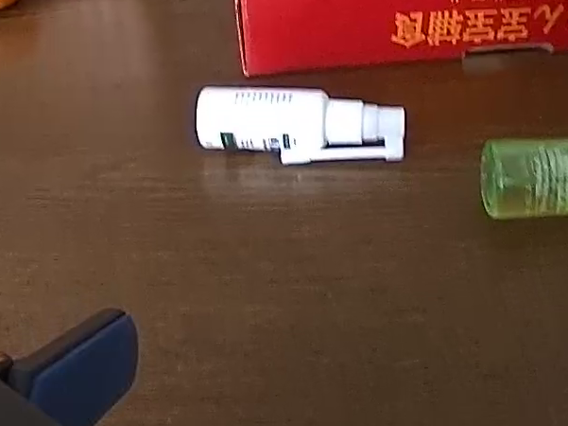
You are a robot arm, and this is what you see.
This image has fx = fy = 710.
If this photo were printed as a transparency, would the red box at (477,22) appear on the right or left when viewed face-down?
left
Reading the photo right to left like a line of Arabic text, do you come to the red box at (477,22) after or before the photo's centre?
before
